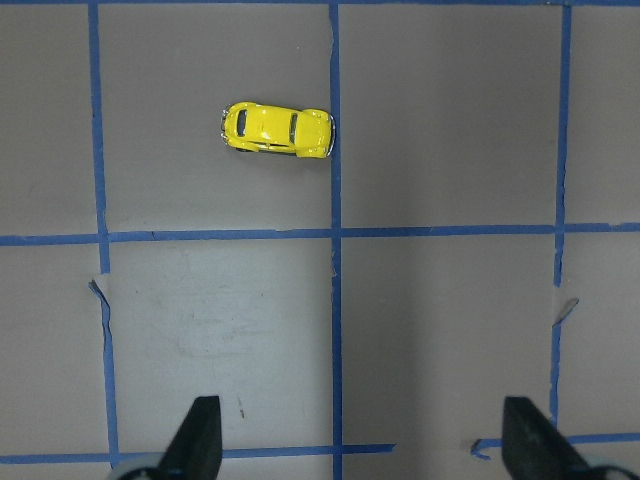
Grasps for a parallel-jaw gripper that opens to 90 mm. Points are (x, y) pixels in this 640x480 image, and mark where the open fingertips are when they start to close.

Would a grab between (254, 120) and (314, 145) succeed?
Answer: No

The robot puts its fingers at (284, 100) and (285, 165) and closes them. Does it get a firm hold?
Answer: Yes

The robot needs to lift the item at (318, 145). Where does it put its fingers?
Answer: [[277, 163], [283, 101]]

